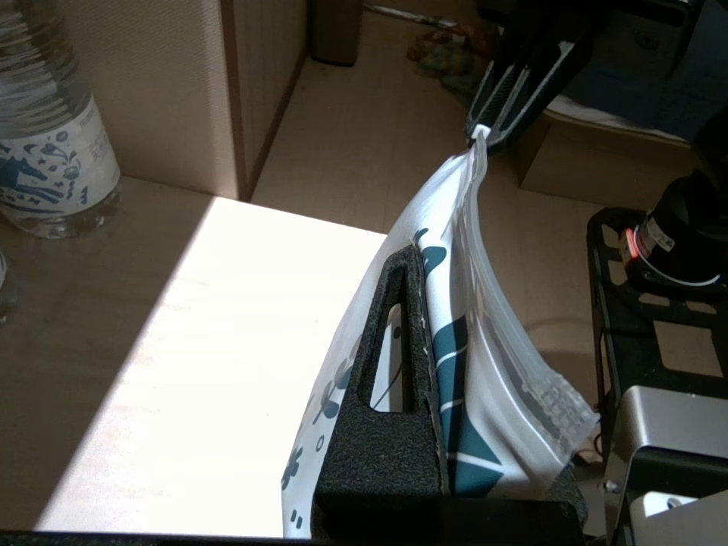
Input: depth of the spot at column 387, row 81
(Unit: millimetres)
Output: 1894
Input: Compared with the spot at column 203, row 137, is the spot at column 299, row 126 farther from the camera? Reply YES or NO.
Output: YES
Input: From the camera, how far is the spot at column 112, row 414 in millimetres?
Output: 251
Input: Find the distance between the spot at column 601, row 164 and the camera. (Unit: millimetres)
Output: 1442
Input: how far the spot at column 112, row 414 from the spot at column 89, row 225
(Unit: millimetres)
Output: 126
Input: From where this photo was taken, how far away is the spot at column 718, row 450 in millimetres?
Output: 376
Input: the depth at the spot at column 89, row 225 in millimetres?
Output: 311
